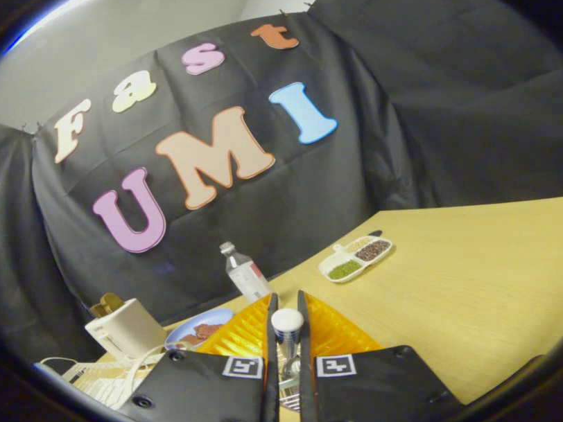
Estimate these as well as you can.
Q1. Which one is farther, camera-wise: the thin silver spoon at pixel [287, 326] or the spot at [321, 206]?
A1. spot at [321, 206]

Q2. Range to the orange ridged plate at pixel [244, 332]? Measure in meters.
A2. 0.089

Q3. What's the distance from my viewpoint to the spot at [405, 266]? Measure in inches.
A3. 13.0

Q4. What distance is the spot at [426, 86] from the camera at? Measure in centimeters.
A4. 56.2

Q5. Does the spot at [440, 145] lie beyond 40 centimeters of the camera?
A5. yes

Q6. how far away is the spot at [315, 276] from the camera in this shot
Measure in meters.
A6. 0.483

